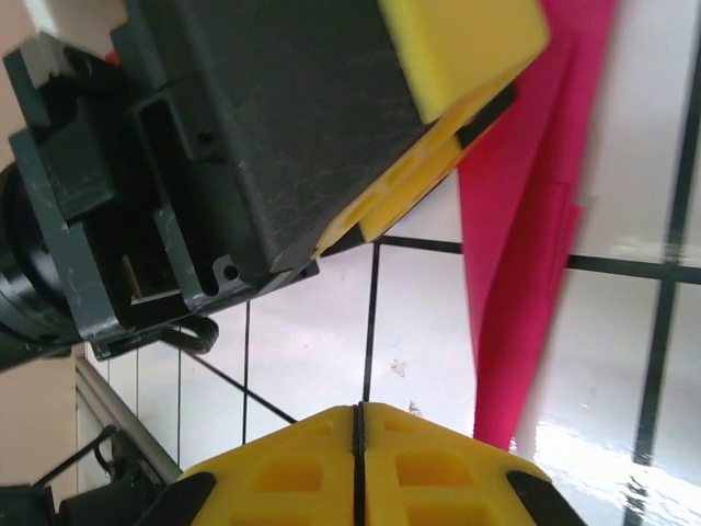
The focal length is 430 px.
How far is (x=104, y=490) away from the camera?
36.9cm

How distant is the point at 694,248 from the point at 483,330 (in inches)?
2.40

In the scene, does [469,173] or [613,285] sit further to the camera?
[469,173]

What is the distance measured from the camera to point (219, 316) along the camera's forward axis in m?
0.284

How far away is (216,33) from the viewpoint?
0.074m

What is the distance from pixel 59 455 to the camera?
614mm

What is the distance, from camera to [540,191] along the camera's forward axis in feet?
0.415

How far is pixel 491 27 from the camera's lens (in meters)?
0.073

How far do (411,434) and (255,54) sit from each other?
0.070 meters

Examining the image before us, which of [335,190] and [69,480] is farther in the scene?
[69,480]

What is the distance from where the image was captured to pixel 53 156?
7.9 centimetres

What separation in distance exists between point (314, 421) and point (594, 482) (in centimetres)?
9.2

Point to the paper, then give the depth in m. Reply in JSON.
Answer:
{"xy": [525, 251], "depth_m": 0.131}

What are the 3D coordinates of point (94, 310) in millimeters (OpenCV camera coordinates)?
(-48, 8, 80)

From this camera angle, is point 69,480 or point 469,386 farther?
point 69,480

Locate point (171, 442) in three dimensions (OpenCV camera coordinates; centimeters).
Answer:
(-14.8, 14.5, 35.6)

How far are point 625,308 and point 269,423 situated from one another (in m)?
0.192

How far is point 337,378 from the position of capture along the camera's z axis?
200 mm
